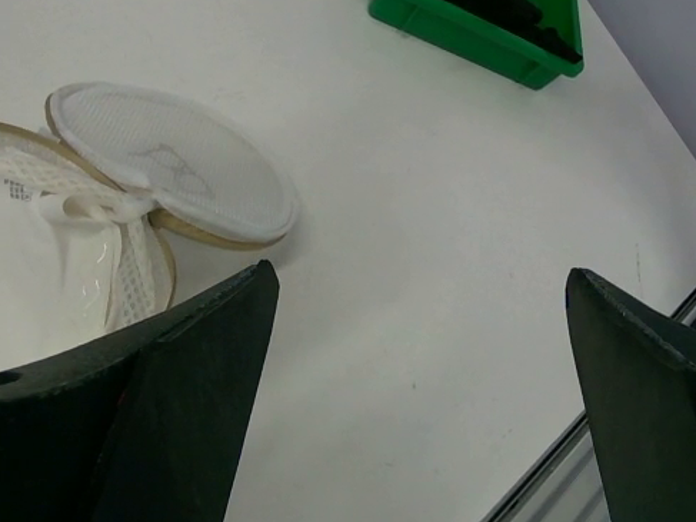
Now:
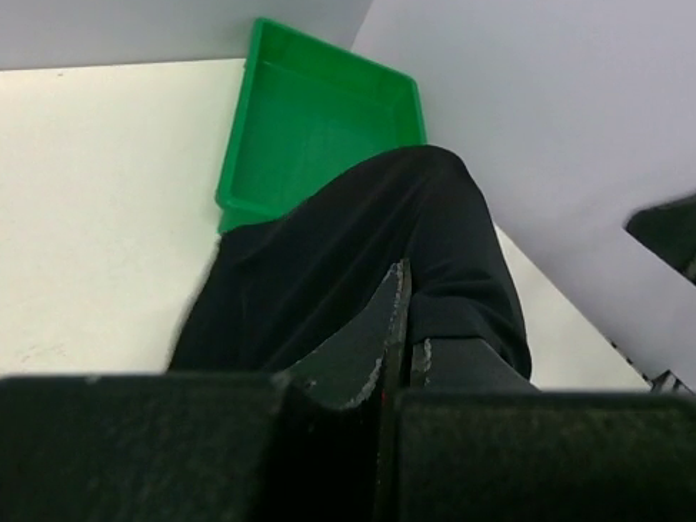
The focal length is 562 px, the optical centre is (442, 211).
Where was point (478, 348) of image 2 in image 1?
on the gripper
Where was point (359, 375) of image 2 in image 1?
on the gripper
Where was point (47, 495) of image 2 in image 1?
on the gripper
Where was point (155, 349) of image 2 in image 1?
[318, 110]
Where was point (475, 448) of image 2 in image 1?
on the gripper
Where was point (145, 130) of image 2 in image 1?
out of view
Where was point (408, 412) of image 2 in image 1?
on the gripper
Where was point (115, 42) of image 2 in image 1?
out of view
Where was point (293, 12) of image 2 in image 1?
out of view
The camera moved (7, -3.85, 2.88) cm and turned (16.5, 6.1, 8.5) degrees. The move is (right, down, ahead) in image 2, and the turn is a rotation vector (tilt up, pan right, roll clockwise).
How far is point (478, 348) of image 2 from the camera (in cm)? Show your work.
Same point in image 1: it moves with the camera, so can't triangulate
Depth by eye ≈ 9.0 cm
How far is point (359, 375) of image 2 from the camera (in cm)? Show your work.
Same point in image 1: it moves with the camera, so can't triangulate
Depth by eye ≈ 7.7 cm
